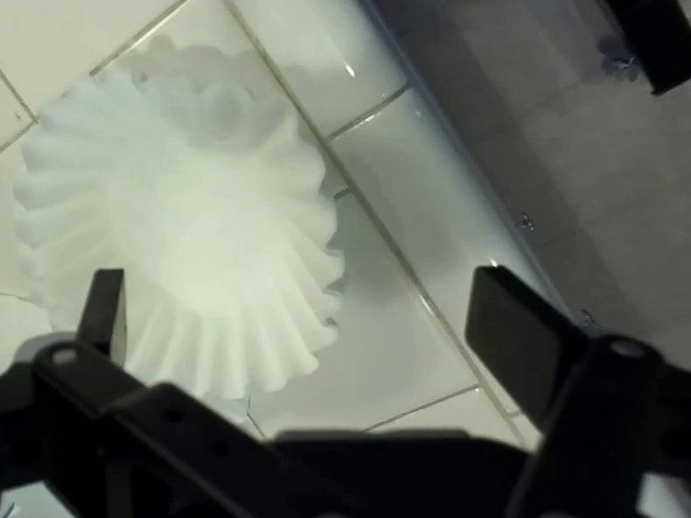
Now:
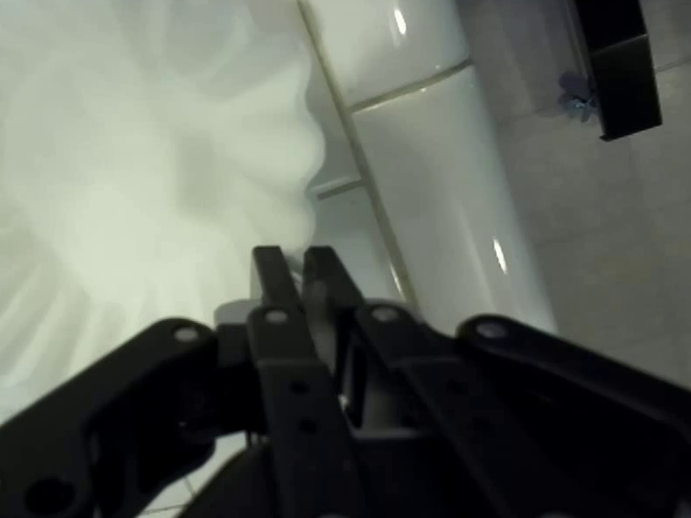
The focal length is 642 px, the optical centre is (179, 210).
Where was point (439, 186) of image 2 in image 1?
[407, 181]
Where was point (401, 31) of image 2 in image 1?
[351, 75]
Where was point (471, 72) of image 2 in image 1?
[410, 93]
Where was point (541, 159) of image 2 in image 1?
[599, 125]
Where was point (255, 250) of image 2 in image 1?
moved
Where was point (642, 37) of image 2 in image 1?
out of view
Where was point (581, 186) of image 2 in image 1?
[647, 144]
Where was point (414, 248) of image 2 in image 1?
[401, 229]
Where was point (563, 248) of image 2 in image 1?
[645, 208]
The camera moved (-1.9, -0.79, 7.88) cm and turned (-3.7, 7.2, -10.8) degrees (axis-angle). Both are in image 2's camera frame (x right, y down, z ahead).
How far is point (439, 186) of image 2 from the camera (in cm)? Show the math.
In image 1: (407, 181)
Lens distortion: small
Corrected for the turn = (407, 181) rotated by (3.7, -7.2, 10.8) degrees = (326, 176)
Parallax in x = 326 − 439 = -113 px
Pixels from centre = 326 − 179 = 147 px
Depth = (focal length × move right − pixels from centre × move ahead) / parallax = (642 × (-1.9) − 147 × 7.88) / (-113) = (-1219.8 − 1158.36) / (-113) = -2378.16 / (-113) = 21.0 cm
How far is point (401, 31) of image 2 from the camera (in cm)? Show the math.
In image 1: (351, 75)
Lens distortion: small
Corrected for the turn = (351, 75) rotated by (3.7, -7.2, 10.8) degrees = (295, 63)
Parallax in x = 295 − 401 = -106 px
Pixels from centre = 295 − 179 = 116 px
Depth = (focal length × move right − pixels from centre × move ahead) / parallax = (642 × (-1.9) − 116 × 7.88) / (-106) = (-1219.8 − 914.08) / (-106) = -2133.88 / (-106) = 20.1 cm
